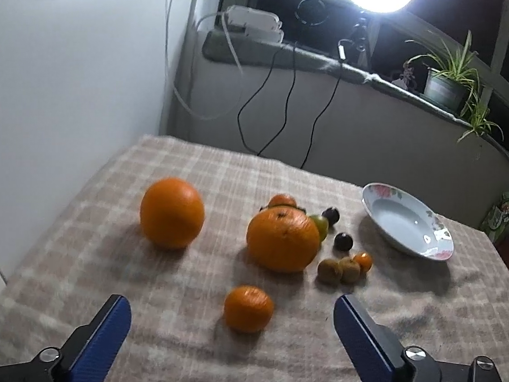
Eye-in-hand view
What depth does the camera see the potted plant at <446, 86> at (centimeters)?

58.4 centimeters

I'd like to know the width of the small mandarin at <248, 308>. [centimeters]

4.0 centimeters

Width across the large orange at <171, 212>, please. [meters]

0.064 meters

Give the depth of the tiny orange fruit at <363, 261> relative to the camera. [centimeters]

29.4 centimeters

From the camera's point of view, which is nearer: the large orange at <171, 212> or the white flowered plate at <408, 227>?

the large orange

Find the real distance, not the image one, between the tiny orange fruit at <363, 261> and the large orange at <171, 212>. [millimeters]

219 millimeters

